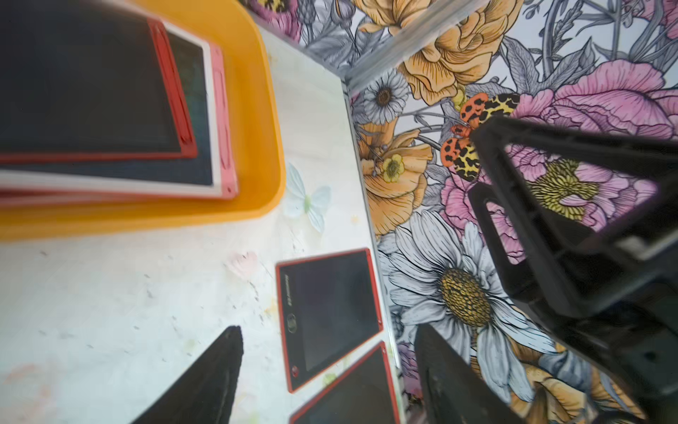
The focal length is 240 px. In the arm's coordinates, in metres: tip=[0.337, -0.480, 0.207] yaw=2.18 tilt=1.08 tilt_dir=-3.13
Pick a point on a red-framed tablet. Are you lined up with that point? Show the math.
Red-framed tablet: at (328, 298)
Going straight down, the gripper lands at: (178, 316)
Error right in the image ≈ 0.204 m
Error up in the image ≈ 0.014 m
Image right, in the arm's axes = (cos(yaw), sin(yaw)) = (cos(2.18), sin(2.18)) = (-0.572, 0.820)
Image up, in the arm's axes = (-sin(yaw), cos(yaw)) = (-0.820, -0.572)
Move = error right × image right + error up × image up = 0.204 × (-0.572, 0.820) + 0.014 × (-0.820, -0.572) = (-0.128, 0.159) m
Target = tip + move = (0.337, -0.480) + (-0.128, 0.159) = (0.209, -0.321) m
Distance to move = √((-0.128)² + 0.159²) = 0.204 m
Lined up (within 0.02 m)? 0.204 ≥ 0.02, so no
